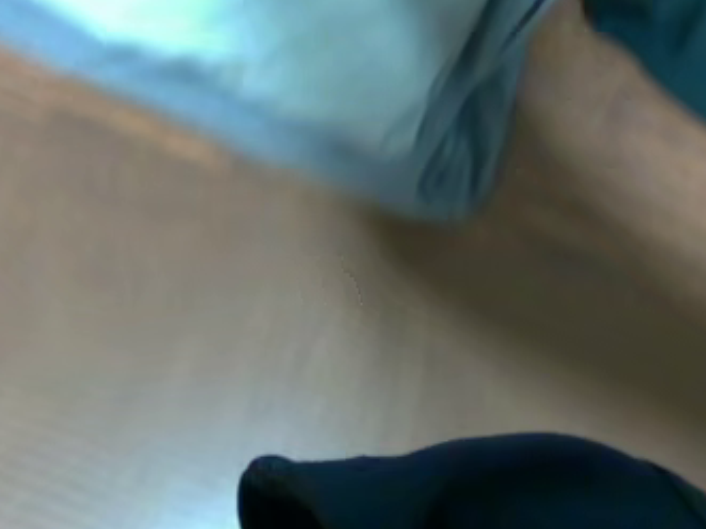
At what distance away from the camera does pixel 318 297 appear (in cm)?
28.6

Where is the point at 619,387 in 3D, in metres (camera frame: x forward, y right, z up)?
(0.281, 0.111, -0.051)

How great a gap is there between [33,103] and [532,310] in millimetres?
227

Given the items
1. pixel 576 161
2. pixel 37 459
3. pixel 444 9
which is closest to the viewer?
pixel 444 9

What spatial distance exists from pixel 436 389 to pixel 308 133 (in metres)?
0.11

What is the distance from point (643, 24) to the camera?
30.4 centimetres

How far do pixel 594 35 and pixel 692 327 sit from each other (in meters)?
0.14

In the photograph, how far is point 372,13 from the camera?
241 millimetres

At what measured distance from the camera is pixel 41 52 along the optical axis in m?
0.28

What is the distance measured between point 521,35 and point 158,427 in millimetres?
216

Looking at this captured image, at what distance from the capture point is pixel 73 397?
279mm

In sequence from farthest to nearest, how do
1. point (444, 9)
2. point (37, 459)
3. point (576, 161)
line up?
point (576, 161)
point (37, 459)
point (444, 9)

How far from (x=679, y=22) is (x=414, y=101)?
0.15 m

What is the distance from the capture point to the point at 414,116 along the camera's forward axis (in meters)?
0.24

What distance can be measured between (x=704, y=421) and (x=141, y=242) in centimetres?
24.5

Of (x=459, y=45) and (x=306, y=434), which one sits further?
(x=306, y=434)

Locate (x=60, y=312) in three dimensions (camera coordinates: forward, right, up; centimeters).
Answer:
(28.4, -11.7, -2.0)

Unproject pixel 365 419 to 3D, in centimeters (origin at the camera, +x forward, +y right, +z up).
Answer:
(27.8, 0.6, -6.2)

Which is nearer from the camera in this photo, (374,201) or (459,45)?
(459,45)

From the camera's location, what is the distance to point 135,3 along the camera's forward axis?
25.1cm

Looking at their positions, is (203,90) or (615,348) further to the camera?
(615,348)

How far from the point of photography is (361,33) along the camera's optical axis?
241 mm

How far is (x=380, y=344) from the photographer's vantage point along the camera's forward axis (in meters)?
0.28
